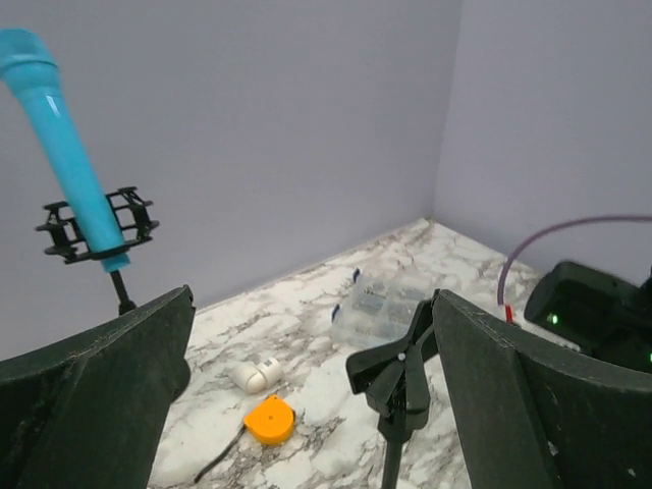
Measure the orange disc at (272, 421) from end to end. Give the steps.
Physical span ≈ 5.7 cm
Edges: (256, 438), (288, 406)
Apparent span = √((288 − 256)² + (438 − 406)²) = 45 px
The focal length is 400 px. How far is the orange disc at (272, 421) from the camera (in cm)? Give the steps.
Distance = focal length × physical span / apparent span = 400 × 5.7 / 45 = 50.7 cm
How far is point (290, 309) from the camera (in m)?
0.74
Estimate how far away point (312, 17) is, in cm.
63.8
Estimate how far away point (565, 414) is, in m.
0.07
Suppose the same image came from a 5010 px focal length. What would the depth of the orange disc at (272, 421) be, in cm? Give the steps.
Distance = focal length × physical span / apparent span = 5010 × 5.7 / 45 = 634.6 cm
